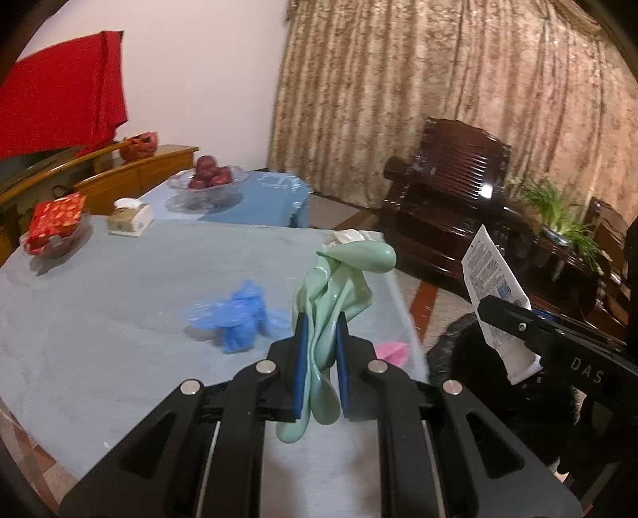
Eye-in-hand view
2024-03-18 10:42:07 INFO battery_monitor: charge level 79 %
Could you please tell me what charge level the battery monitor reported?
The battery monitor reported a charge level of 79 %.
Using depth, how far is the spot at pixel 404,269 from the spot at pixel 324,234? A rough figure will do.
roughly 3 feet
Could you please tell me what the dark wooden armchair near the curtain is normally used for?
It is normally used for sitting on.
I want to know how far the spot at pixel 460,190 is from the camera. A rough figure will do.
roughly 5 feet
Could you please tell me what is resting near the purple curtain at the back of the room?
The curtain is beige, not purple; a dark wooden chair is near it.
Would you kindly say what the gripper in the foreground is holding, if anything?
The gripper is holding a light green rubber glove.
